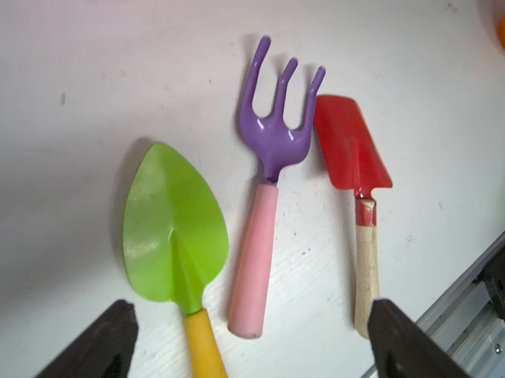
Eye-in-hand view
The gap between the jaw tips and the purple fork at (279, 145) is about 163 mm.
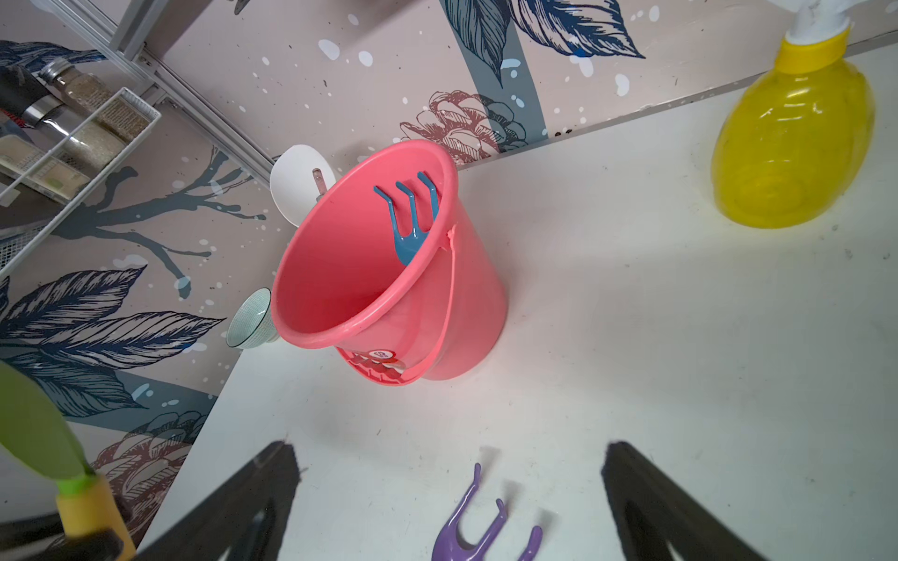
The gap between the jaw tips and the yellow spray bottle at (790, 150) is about 309 mm.
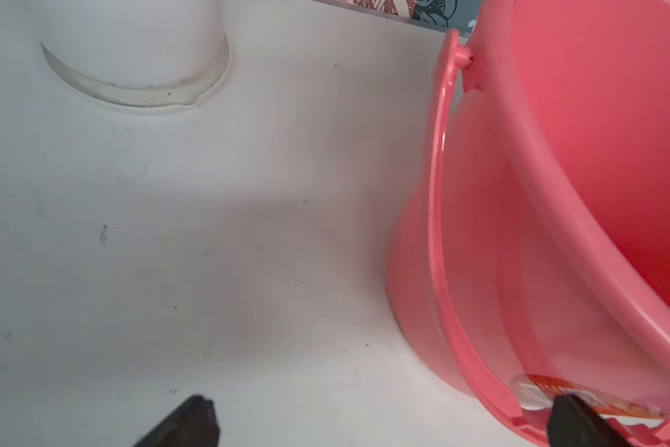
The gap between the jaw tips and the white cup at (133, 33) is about 225 mm.
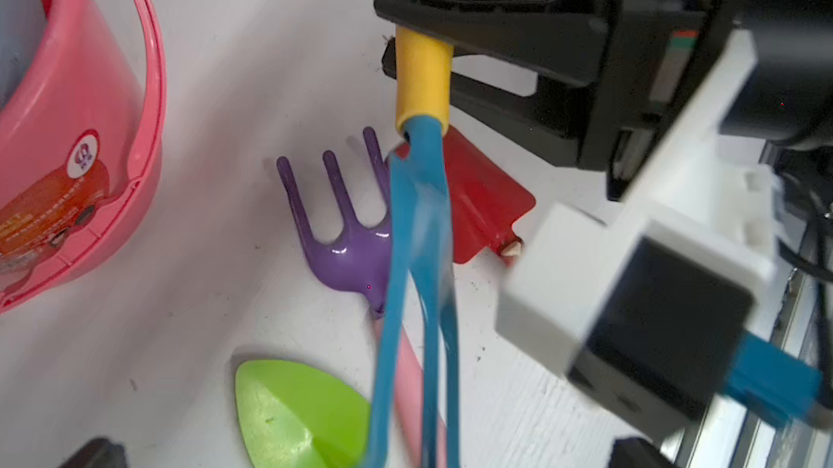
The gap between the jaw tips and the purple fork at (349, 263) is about 246 mm.
